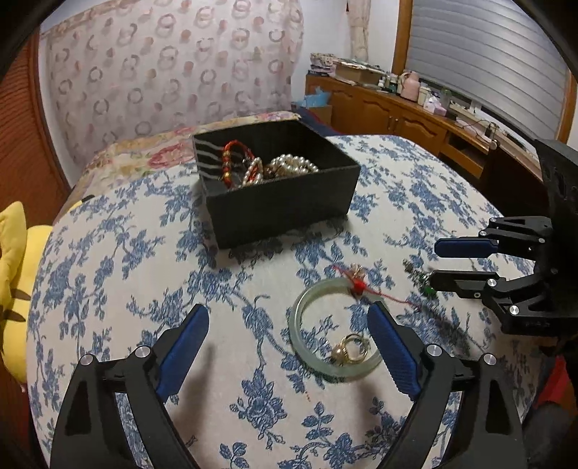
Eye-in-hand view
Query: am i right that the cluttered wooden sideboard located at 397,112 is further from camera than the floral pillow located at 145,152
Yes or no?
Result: Yes
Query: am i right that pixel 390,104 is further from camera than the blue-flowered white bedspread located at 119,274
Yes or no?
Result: Yes
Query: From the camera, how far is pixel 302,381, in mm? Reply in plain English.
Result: The distance between the lens and pixel 302,381 is 117 mm.
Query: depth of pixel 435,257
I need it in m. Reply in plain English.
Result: Along the camera's viewing axis, pixel 435,257 is 0.185 m out.
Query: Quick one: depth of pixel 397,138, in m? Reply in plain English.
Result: In this image, the depth of pixel 397,138 is roughly 0.390 m.
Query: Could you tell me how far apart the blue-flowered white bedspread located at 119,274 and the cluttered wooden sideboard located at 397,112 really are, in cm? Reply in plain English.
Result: The distance of the blue-flowered white bedspread located at 119,274 from the cluttered wooden sideboard located at 397,112 is about 160.1 cm.
